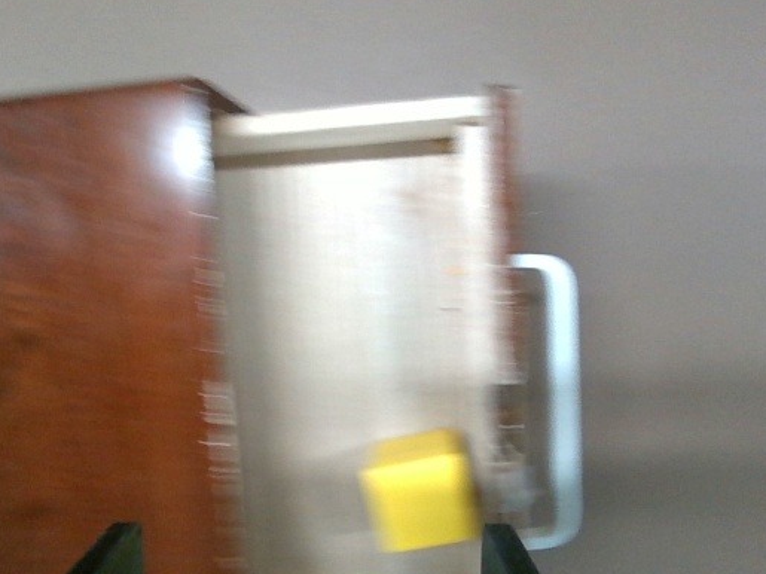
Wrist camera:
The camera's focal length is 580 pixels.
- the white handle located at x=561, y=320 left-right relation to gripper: right
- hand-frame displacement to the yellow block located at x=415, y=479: right by 4.5 cm; down by 3.5 cm; forward by 13.9 cm
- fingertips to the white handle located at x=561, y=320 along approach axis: 28.4 cm
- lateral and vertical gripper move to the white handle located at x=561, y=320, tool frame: right by 17.3 cm; up by 3.6 cm
